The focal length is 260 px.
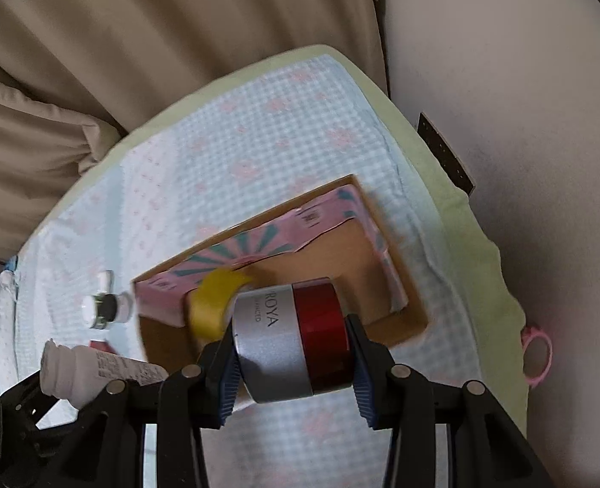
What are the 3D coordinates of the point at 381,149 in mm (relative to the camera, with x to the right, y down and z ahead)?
(125, -144, 368)

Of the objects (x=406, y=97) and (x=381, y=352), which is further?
(x=406, y=97)

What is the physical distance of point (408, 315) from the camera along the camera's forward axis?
0.23m

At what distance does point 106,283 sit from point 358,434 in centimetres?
54.1

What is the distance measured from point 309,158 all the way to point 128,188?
434 mm

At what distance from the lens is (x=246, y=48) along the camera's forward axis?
1.908ft

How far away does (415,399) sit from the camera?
0.06m

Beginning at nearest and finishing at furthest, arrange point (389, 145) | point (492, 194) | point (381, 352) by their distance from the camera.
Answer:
point (381, 352) < point (389, 145) < point (492, 194)

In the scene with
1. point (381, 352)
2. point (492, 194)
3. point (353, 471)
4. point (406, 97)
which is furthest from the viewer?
point (406, 97)

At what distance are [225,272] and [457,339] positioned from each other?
0.961 ft

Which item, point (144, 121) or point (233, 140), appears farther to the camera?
point (144, 121)

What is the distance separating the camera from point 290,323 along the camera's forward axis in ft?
0.30

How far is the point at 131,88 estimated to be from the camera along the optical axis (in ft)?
1.74

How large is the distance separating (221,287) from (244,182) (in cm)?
20.7

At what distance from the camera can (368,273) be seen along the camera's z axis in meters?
0.32

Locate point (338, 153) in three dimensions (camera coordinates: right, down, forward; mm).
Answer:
(61, -140, 387)

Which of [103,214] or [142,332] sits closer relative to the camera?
[142,332]

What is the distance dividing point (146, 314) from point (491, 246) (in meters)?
0.49

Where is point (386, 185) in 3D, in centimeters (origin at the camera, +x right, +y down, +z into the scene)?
(12.3, -8.4, 35.1)

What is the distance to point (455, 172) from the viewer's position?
0.55m

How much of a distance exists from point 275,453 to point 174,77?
0.87 meters

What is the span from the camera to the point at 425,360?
10.60 inches

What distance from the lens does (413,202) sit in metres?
0.33
